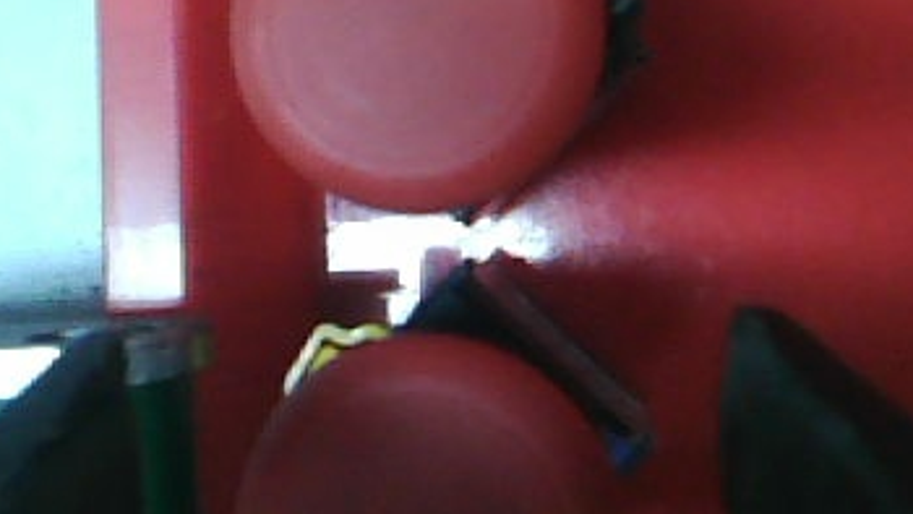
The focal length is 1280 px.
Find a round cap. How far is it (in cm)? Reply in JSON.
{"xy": [418, 32], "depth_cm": 13.1}
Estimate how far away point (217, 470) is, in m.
0.159
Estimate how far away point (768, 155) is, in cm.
19.7
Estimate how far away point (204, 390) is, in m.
0.159
